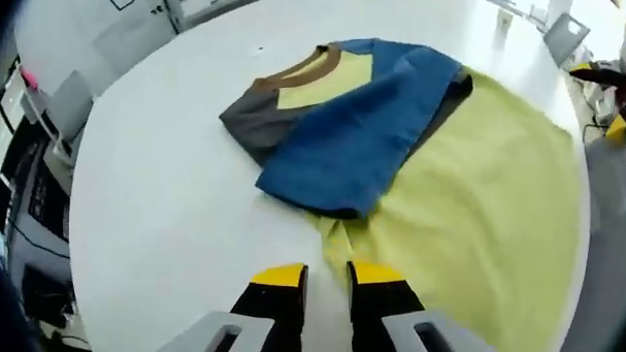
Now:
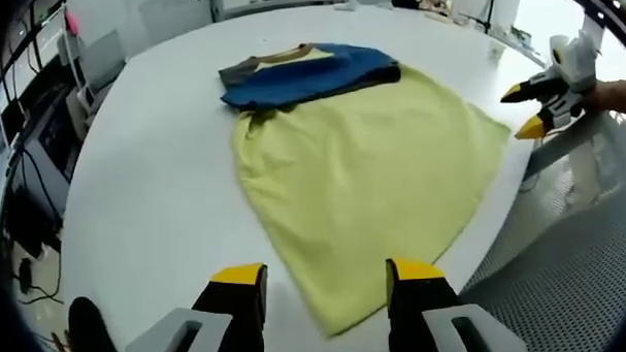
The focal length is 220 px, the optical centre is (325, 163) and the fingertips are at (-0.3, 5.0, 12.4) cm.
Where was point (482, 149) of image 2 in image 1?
[567, 173]
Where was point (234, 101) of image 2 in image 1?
[300, 200]
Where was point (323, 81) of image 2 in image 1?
[400, 117]
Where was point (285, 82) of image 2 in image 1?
[348, 128]
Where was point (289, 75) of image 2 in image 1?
[348, 113]
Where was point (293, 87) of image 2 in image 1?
[369, 140]
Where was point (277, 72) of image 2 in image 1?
[334, 113]
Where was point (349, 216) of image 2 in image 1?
[515, 326]
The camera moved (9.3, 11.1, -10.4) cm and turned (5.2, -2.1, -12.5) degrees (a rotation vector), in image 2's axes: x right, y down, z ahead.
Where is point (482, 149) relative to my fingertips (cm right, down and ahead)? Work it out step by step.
In image 1: (567, 173)
Lens distortion: too large to triangulate
Depth ≈ 23.4 cm
Right of the camera ≈ 20.5 cm
Down from the camera ≈ -1.8 cm
Offset = (right, down, depth) - fingertips = (20.5, -1.8, 23.4) - (-0.3, 5.0, 12.4) = (20.8, -6.8, 11.0) cm
Between the fingers? no
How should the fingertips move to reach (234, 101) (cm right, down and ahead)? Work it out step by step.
In image 1: (300, 200)
Lens distortion: small
With the camera's turn undone = (300, 200) rotated by (-5.2, 2.1, 12.5) degrees = (298, 215)
Disparity in y = 215 - 101 = 114 px
Pixels from centre = 215 - 163 = 52 px
Depth = (focal length · move down - pixels from centre · move ahead) / disparity = (220 · 11.1 - 52 · (-10.4)) / 114 = (2442 - (-540.8)) / 114 = 2982.8 / 114 = 26.2 cm
Right of the camera ≈ -11.9 cm
Down from the camera ≈ -8.0 cm
Offset = (right, down, depth) - fingertips = (-11.9, -8.0, 26.2) - (-0.3, 5.0, 12.4) = (-11.6, -13.0, 13.8) cm
Between the fingers? no
